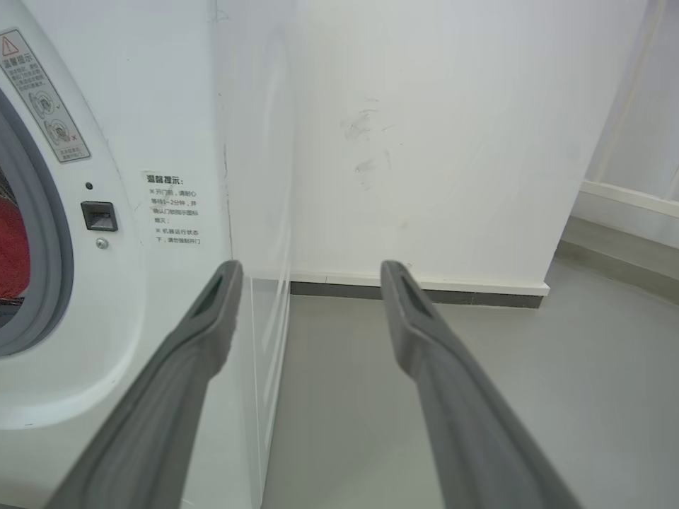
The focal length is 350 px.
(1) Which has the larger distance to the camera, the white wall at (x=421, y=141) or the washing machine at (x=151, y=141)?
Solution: The white wall is farther.
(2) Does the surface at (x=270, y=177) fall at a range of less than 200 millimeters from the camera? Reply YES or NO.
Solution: NO
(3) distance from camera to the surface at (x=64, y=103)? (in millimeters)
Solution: Approximately 202 millimeters.
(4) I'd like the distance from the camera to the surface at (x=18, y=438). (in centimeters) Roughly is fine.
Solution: It's 34 centimeters away.
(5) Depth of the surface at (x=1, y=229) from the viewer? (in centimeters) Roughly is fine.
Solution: I'd say 31 centimeters.
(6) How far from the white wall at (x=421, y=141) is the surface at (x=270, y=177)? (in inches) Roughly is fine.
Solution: Best guess: 20 inches.
